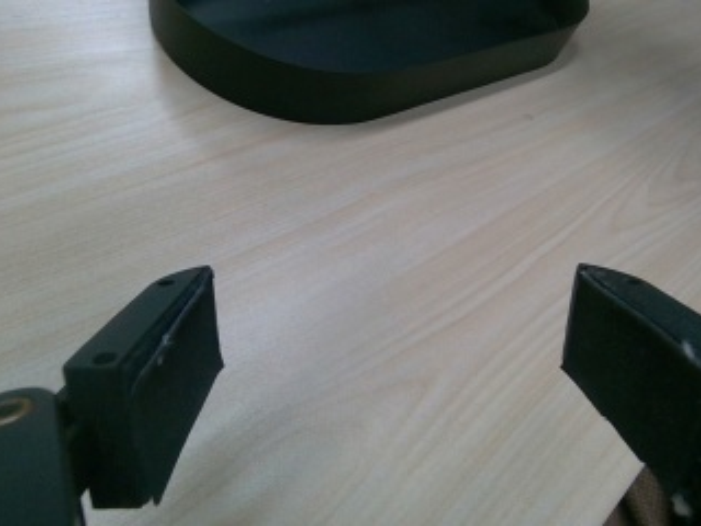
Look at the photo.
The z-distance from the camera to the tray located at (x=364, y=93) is 0.216 m.
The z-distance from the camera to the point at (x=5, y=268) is 0.149 m.
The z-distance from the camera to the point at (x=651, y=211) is 0.260 m.
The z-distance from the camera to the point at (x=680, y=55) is 0.388 m.
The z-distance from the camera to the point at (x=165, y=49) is 0.220 m.
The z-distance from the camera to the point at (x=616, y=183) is 0.265 m.
